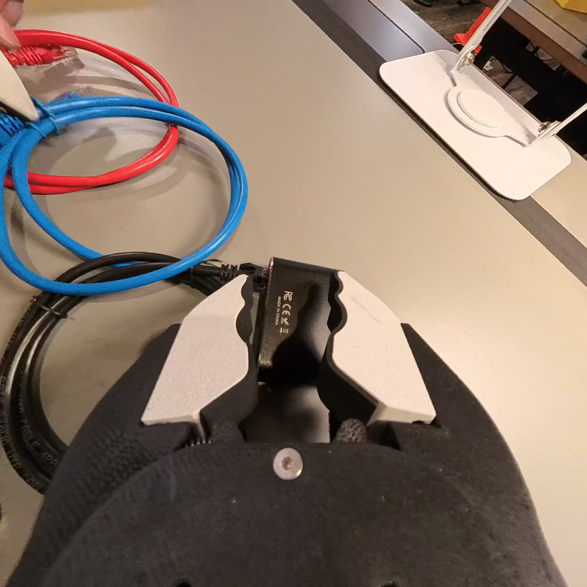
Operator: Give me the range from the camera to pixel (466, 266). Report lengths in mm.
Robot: ~214 mm
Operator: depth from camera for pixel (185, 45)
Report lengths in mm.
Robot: ~246 mm
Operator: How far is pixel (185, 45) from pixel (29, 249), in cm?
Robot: ~24.7 cm
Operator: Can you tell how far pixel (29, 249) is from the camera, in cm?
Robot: ~15.0 cm
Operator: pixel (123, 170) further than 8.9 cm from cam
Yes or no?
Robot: yes
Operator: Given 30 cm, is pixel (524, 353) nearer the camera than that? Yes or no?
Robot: yes
